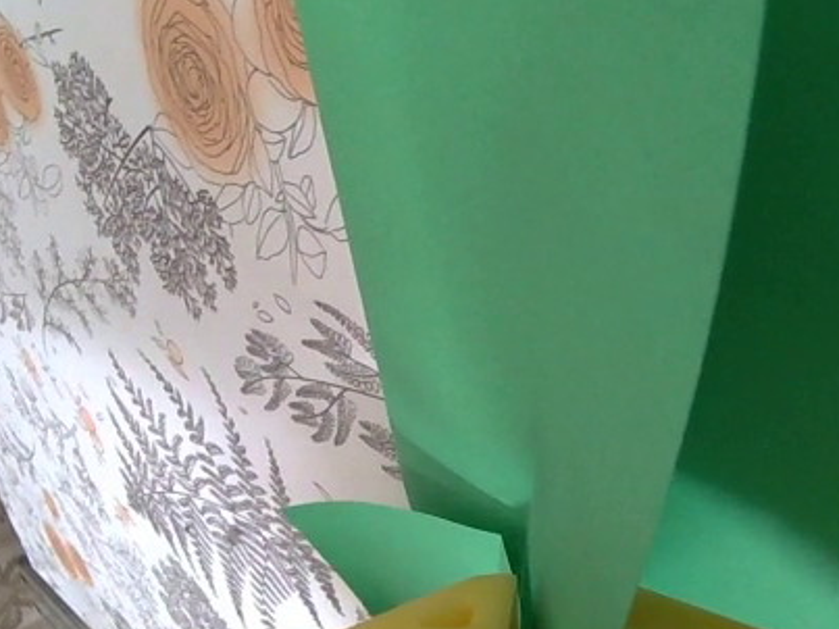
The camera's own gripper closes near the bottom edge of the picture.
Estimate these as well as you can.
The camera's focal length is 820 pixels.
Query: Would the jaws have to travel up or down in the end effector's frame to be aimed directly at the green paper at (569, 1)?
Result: Up
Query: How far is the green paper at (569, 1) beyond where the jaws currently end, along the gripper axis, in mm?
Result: 22 millimeters
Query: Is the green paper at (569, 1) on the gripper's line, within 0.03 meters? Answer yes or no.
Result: No
